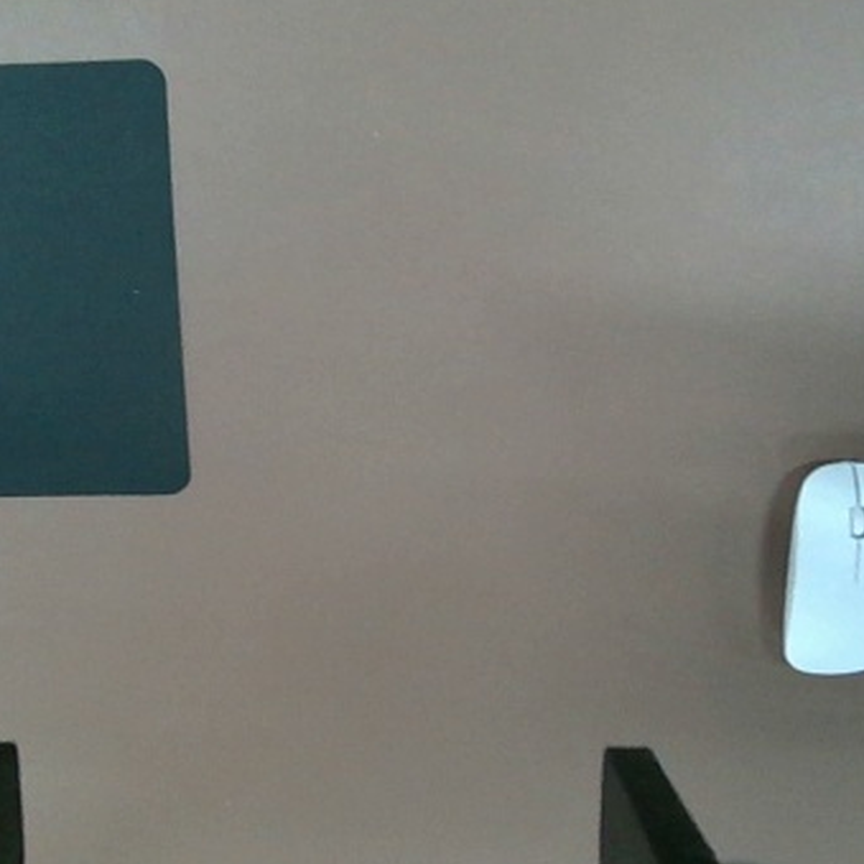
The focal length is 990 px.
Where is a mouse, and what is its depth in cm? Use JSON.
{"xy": [849, 564], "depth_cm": 47.8}
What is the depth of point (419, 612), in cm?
51.3
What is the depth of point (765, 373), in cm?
48.3
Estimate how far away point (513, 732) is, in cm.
52.7
